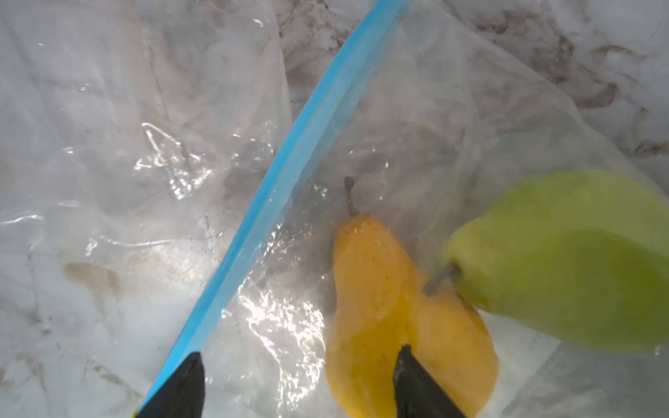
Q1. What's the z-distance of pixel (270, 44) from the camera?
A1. 14.4 cm

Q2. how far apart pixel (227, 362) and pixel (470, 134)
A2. 17.9 cm

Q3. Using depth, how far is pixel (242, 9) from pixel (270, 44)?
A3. 2.1 cm

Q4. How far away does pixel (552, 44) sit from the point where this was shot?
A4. 17.1 cm

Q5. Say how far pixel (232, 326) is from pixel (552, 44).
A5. 22.6 cm

